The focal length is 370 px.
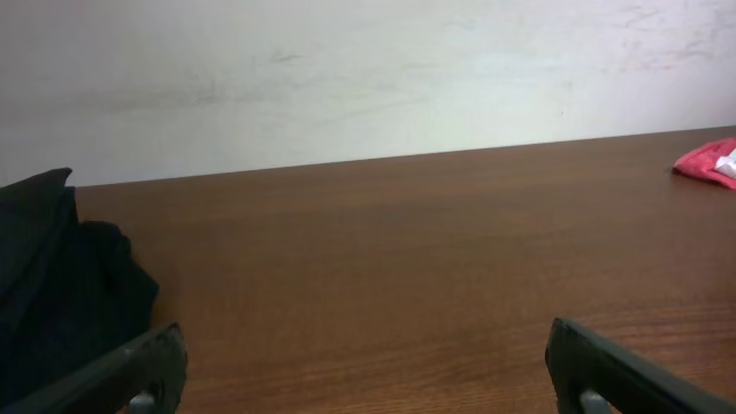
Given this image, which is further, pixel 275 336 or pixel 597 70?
pixel 597 70

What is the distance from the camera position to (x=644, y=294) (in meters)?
0.33

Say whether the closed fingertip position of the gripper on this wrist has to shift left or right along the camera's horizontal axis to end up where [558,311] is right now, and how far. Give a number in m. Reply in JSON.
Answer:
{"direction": "right", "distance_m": 0.165}

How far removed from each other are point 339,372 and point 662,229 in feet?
1.28

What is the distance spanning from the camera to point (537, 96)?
615 mm

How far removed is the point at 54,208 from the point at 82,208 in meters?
0.25

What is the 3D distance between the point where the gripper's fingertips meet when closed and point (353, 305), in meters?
0.25

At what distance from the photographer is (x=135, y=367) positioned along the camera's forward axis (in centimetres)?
7.5

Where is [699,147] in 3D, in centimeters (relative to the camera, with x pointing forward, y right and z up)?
(60.2, 53.7, 9.8)

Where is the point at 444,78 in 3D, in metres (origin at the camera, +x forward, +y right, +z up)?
(0.584, 0.117, 0.202)

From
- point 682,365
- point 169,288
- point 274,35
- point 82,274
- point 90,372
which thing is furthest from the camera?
point 274,35

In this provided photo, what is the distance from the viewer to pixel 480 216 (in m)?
0.46

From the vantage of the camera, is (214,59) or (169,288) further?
(214,59)

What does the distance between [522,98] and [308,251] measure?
0.44 meters

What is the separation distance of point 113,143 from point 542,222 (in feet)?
2.06

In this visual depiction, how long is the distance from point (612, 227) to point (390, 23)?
397 millimetres

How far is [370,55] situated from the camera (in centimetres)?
55.5

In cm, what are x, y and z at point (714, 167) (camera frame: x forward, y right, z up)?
(51.0, 47.6, 5.6)

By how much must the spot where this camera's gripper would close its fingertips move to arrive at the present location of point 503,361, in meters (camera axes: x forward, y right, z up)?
(0.187, 0.102, -0.083)

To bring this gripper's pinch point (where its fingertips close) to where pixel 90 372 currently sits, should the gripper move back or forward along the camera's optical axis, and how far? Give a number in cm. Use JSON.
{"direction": "back", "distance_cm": 2.8}

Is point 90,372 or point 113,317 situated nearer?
point 90,372

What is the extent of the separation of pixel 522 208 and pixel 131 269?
441 mm

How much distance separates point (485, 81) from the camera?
59.4cm

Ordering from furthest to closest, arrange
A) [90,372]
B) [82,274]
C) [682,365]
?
[82,274] → [682,365] → [90,372]

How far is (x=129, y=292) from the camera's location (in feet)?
1.06

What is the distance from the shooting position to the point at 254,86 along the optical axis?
558mm

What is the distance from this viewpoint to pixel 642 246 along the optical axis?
15.46 inches
